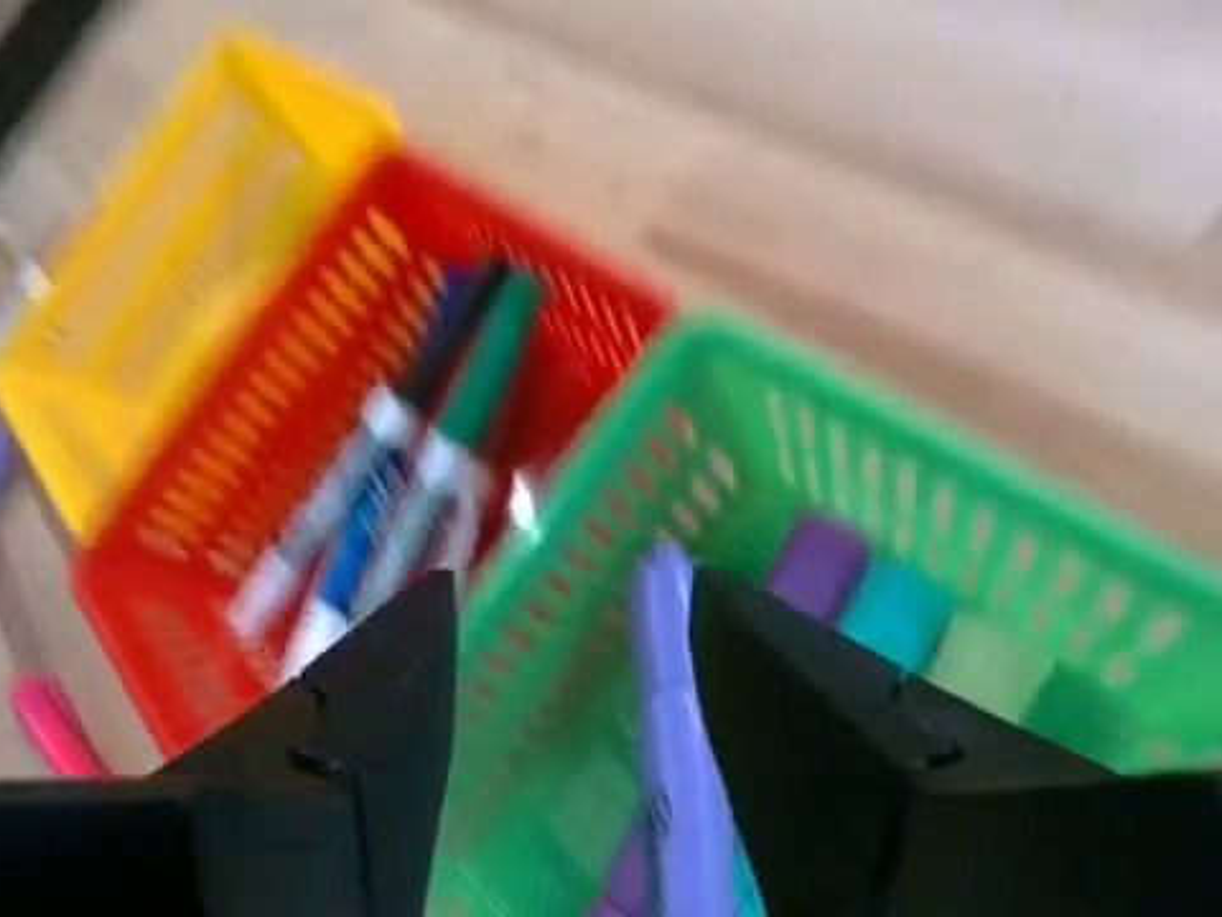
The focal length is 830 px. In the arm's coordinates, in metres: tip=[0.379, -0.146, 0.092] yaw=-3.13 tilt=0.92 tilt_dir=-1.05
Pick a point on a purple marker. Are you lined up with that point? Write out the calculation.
Purple marker: at (683, 793)
Going straight down, the gripper lands at: (781, 686)
Gap right in the picture ≈ -0.012 m
Gap up in the picture ≈ -0.023 m
Picture right, in the arm's axes = (cos(yaw), sin(yaw)) = (cos(-3.13), sin(-3.13)) = (-1.000, -0.012)
Picture up, in the arm's axes = (-sin(yaw), cos(yaw)) = (0.012, -1.000)
Move = gap right · picture right + gap up · picture up = -0.012 · (-1.000, -0.012) + (-0.023) · (0.012, -1.000) = (0.012, 0.023) m
New position = tip + move = (0.379, -0.146) + (0.012, 0.023) = (0.391, -0.123) m
Distance to move = √(0.012² + 0.023²) = 0.026 m
Lined up (within 0.02 m)? 0.026 ≥ 0.02, so no
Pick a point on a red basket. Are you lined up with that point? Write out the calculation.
Red basket: at (202, 510)
Going straight down, the gripper lands at: (781, 686)
Gap right in the picture ≈ -0.151 m
Gap up in the picture ≈ 0.057 m
Picture right, in the arm's axes = (cos(yaw), sin(yaw)) = (cos(-3.13), sin(-3.13)) = (-1.000, -0.012)
Picture up, in the arm's axes = (-sin(yaw), cos(yaw)) = (0.012, -1.000)
Move = gap right · picture right + gap up · picture up = -0.151 · (-1.000, -0.012) + 0.057 · (0.012, -1.000) = (0.152, -0.055) m
New position = tip + move = (0.379, -0.146) + (0.152, -0.055) = (0.531, -0.201) m
Distance to move = √(0.152² + (-0.055)²) = 0.162 m
Lined up (within 0.02 m)? 0.162 ≥ 0.02, so no
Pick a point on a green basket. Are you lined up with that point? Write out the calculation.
Green basket: at (739, 436)
Going straight down, the gripper lands at: (781, 686)
Gap right in the picture ≈ 0.005 m, ignoring height (the point only appears left of the landing spot because of the viewpoint)
Gap up in the picture ≈ 0.050 m
Picture right, in the arm's axes = (cos(yaw), sin(yaw)) = (cos(-3.13), sin(-3.13)) = (-1.000, -0.012)
Picture up, in the arm's axes = (-sin(yaw), cos(yaw)) = (0.012, -1.000)
Move = gap right · picture right + gap up · picture up = 0.005 · (-1.000, -0.012) + 0.050 · (0.012, -1.000) = (-0.004, -0.050) m
New position = tip + move = (0.379, -0.146) + (-0.004, -0.050) = (0.375, -0.196) m
Distance to move = √((-0.004)² + (-0.050)²) = 0.050 m
Lined up (within 0.02 m)? 0.050 ≥ 0.02, so no
